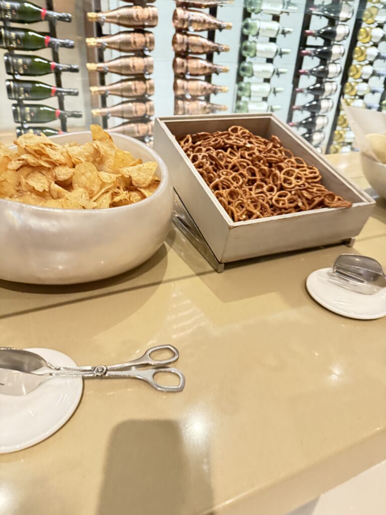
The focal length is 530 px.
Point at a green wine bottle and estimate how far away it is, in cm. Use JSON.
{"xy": [34, 65], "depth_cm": 214.8}
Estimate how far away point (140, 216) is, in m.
1.47
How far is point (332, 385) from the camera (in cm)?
140.5
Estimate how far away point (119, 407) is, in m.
1.31
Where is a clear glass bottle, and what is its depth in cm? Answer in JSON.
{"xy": [263, 28], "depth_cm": 256.9}
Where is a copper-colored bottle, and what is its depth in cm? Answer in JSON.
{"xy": [127, 16], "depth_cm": 215.1}
